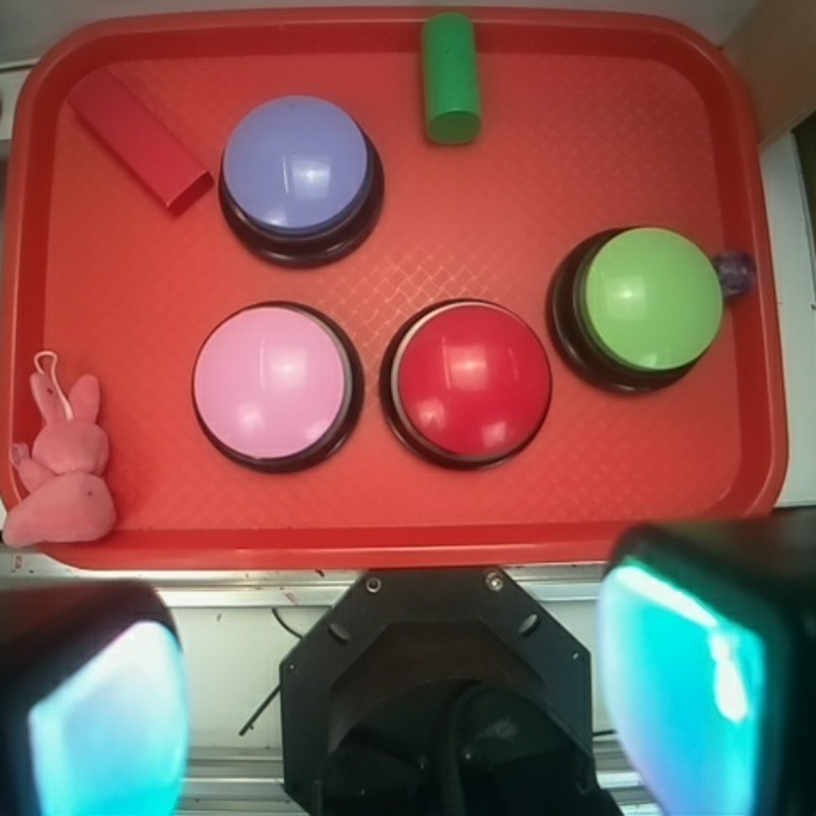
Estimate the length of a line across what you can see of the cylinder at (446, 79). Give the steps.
True size ≈ 2.9 cm
Edge pixels: (423, 81), (477, 78)
Apparent size = √((477 - 423)² + (81 - 78)²) = 54 px
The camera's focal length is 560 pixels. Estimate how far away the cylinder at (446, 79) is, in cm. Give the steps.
Distance = focal length × true size / apparent size = 560 × 2.9 / 54 = 30.1 cm
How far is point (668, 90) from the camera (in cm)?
30.9
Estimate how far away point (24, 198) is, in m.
0.297
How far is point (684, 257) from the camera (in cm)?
27.5
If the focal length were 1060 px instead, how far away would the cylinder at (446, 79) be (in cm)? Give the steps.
Distance = focal length × true size / apparent size = 1060 × 2.9 / 54 = 56.9 cm
